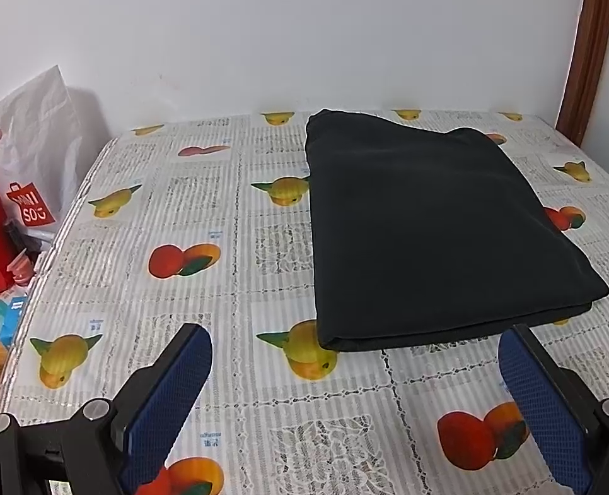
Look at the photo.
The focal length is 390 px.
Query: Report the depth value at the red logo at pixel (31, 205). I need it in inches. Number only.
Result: 22.8
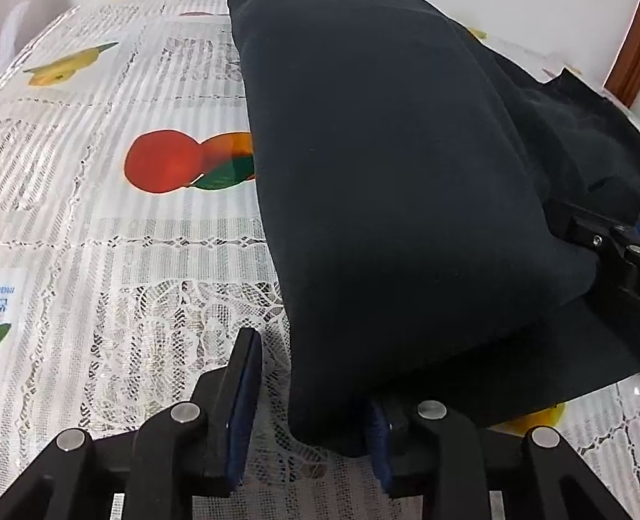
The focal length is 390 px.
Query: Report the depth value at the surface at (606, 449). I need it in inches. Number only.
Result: 4.7
